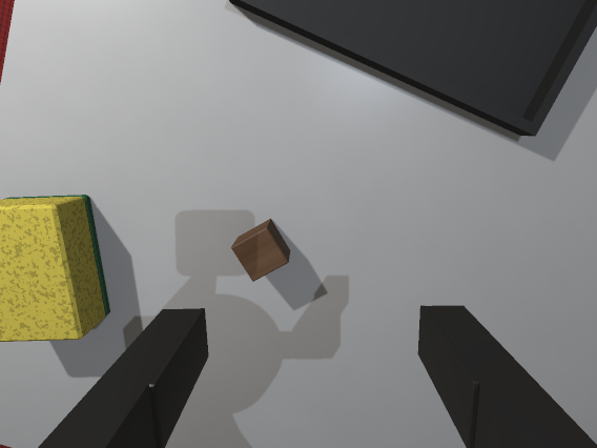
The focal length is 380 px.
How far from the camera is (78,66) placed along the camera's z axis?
246 mm

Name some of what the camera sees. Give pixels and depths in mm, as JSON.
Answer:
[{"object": "block", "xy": [262, 250], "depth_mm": 243}, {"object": "sponge", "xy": [39, 267], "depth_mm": 238}]

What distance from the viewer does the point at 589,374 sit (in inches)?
11.38

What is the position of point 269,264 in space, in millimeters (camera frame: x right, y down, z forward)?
(-19, 26, 245)

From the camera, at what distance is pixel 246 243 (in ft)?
0.795

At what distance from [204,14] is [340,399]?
0.959 feet

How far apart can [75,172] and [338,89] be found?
18.8 cm

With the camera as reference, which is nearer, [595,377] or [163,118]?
[163,118]

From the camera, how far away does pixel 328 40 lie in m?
0.222

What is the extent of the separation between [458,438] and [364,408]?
0.084 metres

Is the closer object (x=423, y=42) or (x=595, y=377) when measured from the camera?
(x=423, y=42)

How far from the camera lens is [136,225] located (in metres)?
0.270

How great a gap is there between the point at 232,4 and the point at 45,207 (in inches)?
6.59

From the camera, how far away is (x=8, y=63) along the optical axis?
0.246 m

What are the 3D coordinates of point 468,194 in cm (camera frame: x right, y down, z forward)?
(11.7, -2.1, 25.8)

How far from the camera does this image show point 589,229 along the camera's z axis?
0.859ft

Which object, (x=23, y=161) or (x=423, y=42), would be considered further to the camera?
(x=23, y=161)

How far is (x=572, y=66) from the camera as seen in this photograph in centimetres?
22.1
